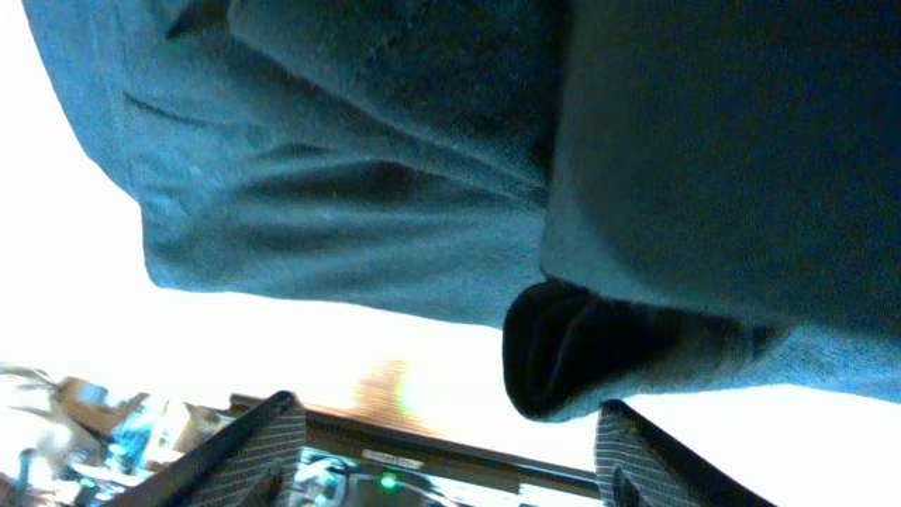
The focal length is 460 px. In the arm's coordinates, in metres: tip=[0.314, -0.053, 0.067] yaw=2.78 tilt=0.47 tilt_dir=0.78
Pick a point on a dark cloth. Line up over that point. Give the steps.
Dark cloth: pixel (286, 209)
Spot straight below the gripper: (494, 208)
Gap right in the picture ~ -0.071 m
Gap up in the picture ~ -0.018 m
Picture right, in the arm's axes = (cos(yaw), sin(yaw)) = (cos(2.78), sin(2.78)) = (-0.935, 0.354)
Picture up, in the arm's axes = (-sin(yaw), cos(yaw)) = (-0.354, -0.935)
Move = gap right * picture right + gap up * picture up = -0.071 * (-0.935, 0.354) + (-0.018) * (-0.354, -0.935) = (0.073, -0.008) m
Target = tip + move = (0.314, -0.053) + (0.073, -0.008) = (0.387, -0.061) m
Distance to move = sqrt(0.073**2 + (-0.008)**2) = 0.073 m
Lined up before moving (within 0.02 m)? 0.073 >= 0.02, so no
